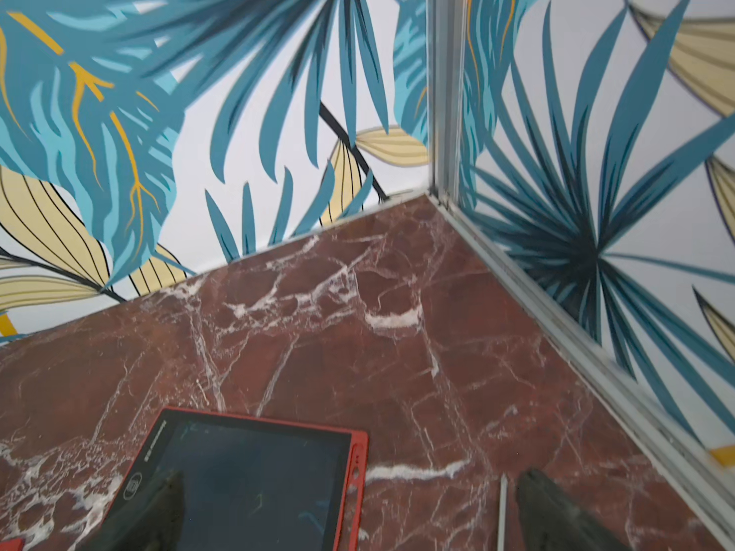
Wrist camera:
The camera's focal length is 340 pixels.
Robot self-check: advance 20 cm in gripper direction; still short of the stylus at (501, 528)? no
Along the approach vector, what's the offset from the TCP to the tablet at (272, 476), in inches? 5.3 in
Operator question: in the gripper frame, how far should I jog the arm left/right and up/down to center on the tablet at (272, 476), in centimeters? left 6.8 cm; down 17.7 cm
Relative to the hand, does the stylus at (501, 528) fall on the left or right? right
